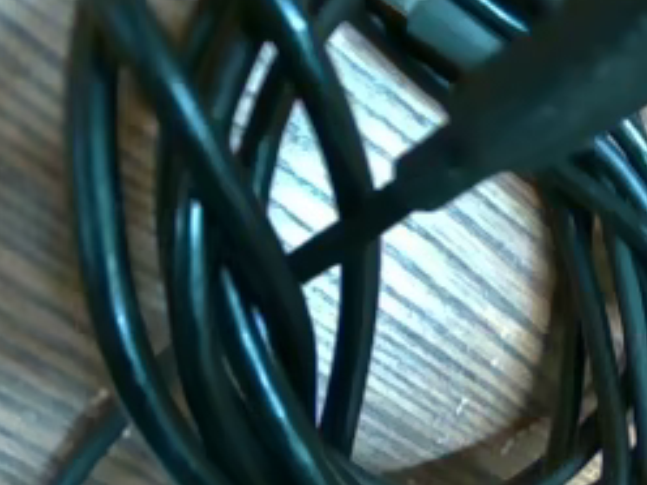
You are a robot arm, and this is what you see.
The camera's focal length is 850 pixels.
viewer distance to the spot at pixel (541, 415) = 15.5 cm.
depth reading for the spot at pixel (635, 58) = 5.9 cm.
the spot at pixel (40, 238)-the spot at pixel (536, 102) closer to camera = The spot at pixel (536, 102).
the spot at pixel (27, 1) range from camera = 13.0 cm.
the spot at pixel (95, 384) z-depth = 13.2 cm.
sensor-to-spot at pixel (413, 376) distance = 14.8 cm.
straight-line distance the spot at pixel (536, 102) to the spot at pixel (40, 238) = 8.7 cm.
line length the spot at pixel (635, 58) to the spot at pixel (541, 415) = 10.8 cm.
